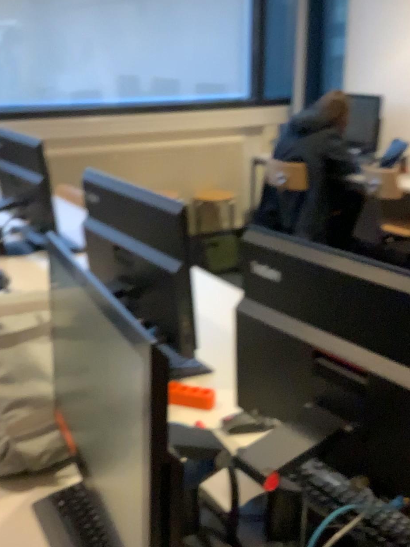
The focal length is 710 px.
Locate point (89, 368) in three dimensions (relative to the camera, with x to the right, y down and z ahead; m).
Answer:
(-0.16, 0.13, 0.99)

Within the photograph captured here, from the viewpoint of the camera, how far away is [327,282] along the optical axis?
117 centimetres

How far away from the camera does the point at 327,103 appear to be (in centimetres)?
489

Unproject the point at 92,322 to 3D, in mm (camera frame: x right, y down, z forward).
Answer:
(-154, 67, 969)

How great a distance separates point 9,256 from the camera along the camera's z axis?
9.19ft

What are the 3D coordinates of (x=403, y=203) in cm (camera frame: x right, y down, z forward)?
(124, -44, 453)

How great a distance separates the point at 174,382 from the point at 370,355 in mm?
590

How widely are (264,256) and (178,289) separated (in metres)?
0.46

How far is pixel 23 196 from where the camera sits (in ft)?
9.52

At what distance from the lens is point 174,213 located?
65.3 inches

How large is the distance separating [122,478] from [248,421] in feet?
1.87

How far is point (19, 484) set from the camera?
134cm

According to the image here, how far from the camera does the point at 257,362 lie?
1335 millimetres

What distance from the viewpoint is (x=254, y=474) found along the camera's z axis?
3.77 ft

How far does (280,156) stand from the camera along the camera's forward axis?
16.1 ft
